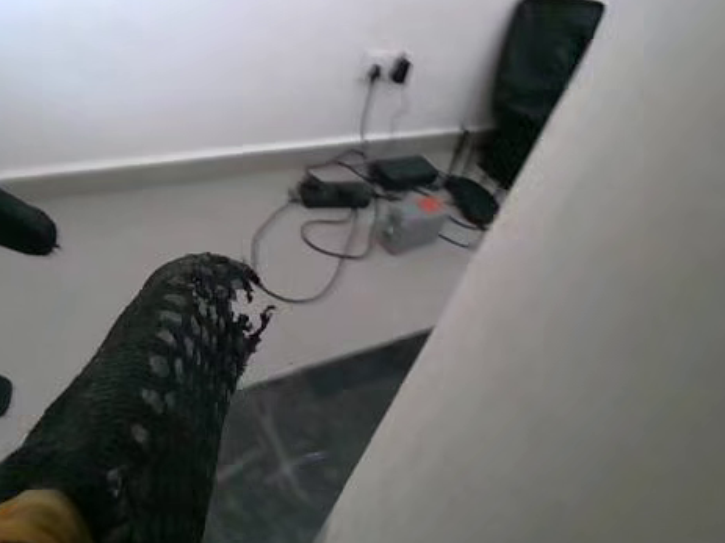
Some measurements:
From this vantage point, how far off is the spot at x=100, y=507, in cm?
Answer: approximately 5.9 centimeters
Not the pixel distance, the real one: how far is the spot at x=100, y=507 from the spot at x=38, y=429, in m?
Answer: approximately 0.016 meters
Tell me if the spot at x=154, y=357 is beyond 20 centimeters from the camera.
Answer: no
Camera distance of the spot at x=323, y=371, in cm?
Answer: approximately 26.5 centimeters
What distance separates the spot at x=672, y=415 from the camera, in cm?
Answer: approximately 4.4 centimeters
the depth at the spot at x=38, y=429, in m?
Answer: approximately 0.069 meters
